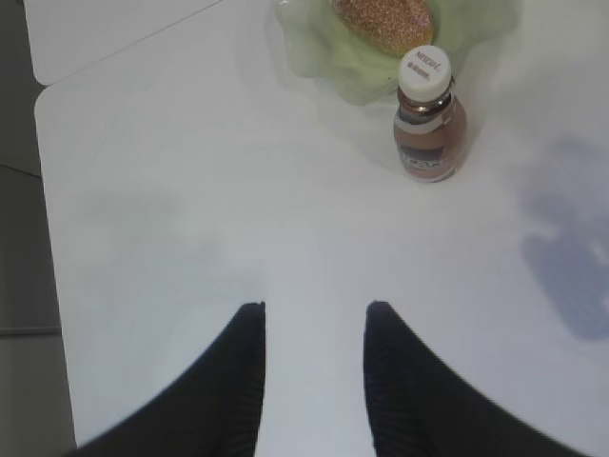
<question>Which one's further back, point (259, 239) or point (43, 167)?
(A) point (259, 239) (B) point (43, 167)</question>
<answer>B</answer>
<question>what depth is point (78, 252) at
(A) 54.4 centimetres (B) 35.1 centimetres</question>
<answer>A</answer>
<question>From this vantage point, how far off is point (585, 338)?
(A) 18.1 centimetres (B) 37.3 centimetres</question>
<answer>B</answer>
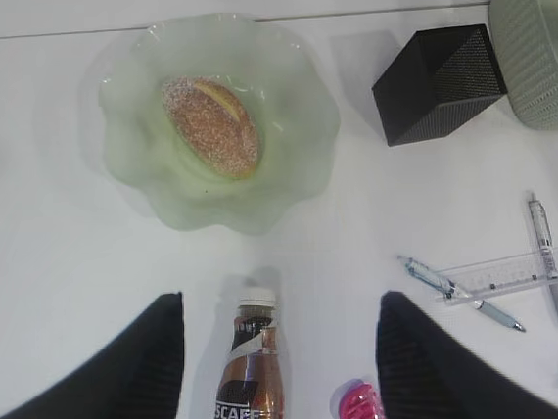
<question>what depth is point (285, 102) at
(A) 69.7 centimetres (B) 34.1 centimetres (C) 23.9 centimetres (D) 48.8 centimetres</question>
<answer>D</answer>
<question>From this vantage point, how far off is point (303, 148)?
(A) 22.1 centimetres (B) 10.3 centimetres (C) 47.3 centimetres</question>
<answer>C</answer>
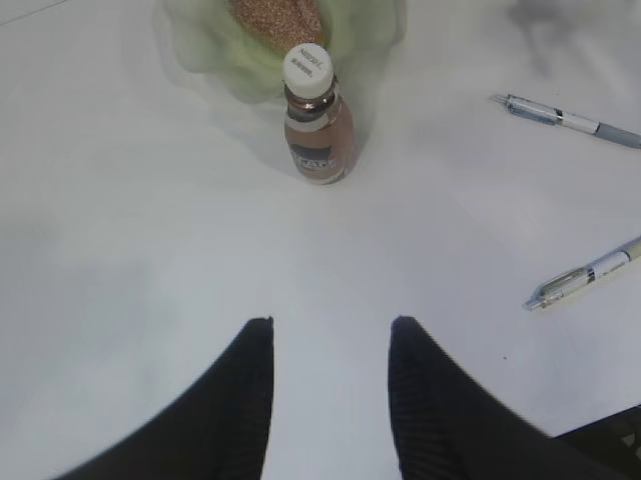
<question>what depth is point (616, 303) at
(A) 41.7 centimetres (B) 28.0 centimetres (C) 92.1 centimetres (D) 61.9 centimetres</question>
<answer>A</answer>
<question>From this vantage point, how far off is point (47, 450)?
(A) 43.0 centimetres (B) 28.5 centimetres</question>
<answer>A</answer>
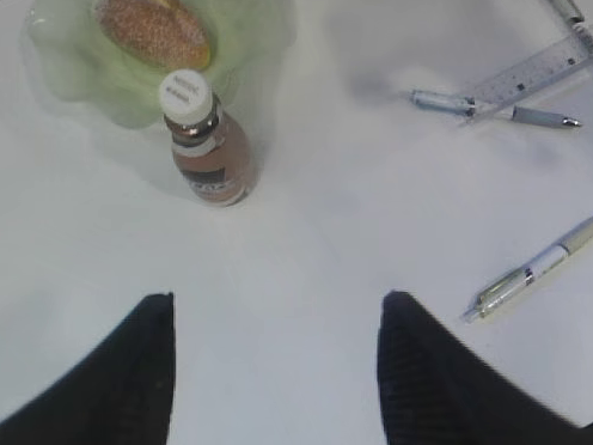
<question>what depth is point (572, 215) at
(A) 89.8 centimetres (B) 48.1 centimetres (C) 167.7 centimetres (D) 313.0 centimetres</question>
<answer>B</answer>
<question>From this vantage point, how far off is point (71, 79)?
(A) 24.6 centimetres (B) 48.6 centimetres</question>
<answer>B</answer>
